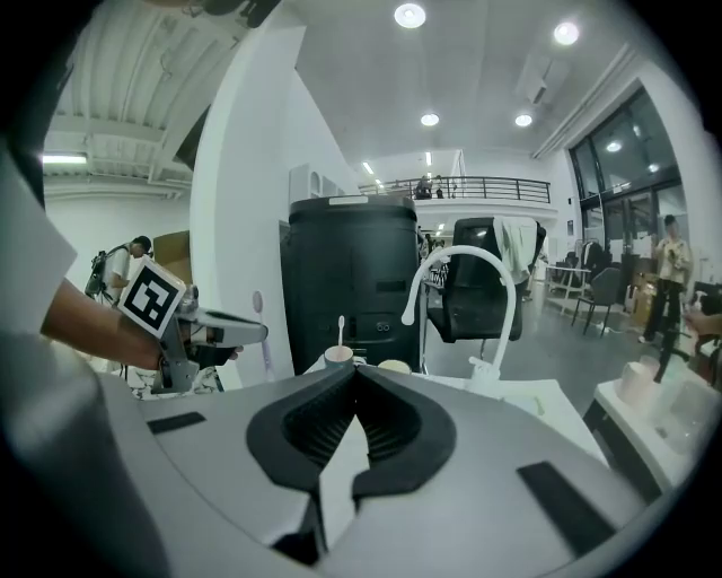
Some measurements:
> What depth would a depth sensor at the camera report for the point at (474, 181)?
Its depth is about 14.9 ft.
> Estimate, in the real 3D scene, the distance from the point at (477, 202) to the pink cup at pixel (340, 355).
Straight line: 21.1 ft.
